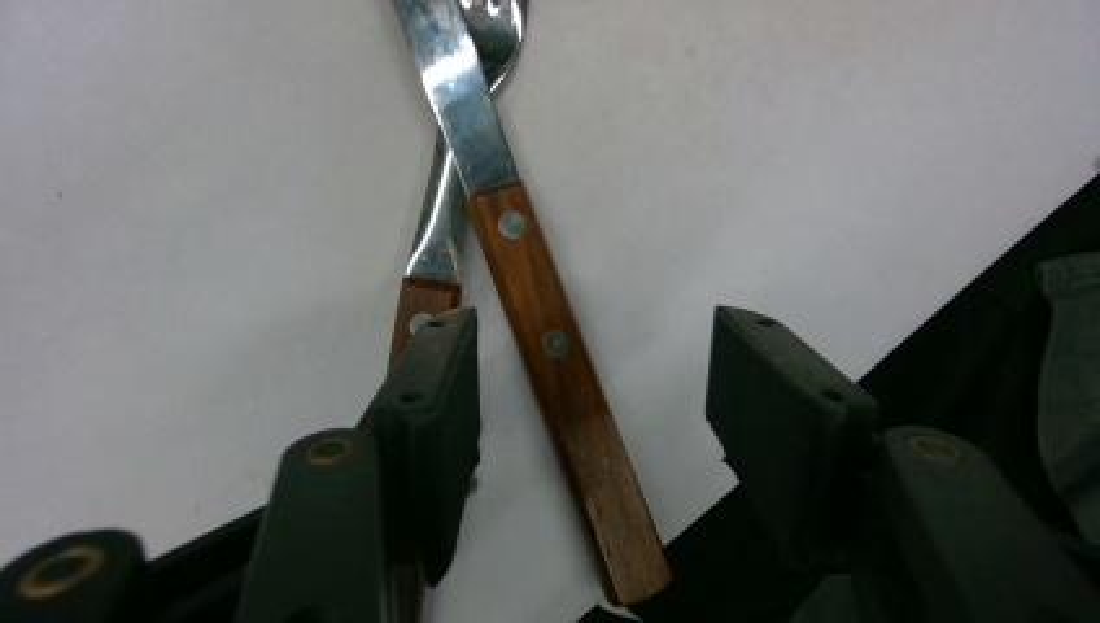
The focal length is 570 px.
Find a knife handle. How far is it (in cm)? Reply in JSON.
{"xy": [592, 460], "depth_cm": 12.7}
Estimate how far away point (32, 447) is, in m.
0.127
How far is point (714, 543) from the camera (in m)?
0.209
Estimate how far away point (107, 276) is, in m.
0.128
